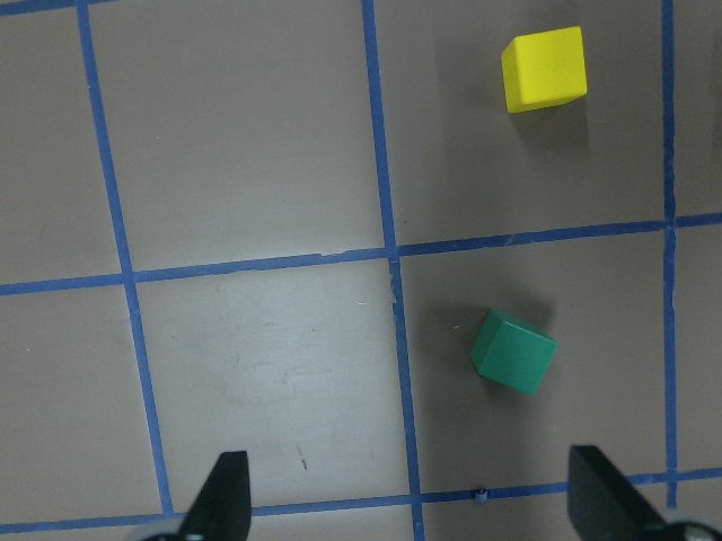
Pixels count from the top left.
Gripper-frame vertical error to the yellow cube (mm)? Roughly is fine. In the gripper frame, the vertical correction needed to align with the yellow cube is 185 millimetres up.
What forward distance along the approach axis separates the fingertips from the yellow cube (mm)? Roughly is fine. The approach-axis offset between the TCP and the yellow cube is 252 millimetres.
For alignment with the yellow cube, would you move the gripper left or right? To line up with the yellow cube, the gripper must shift right.
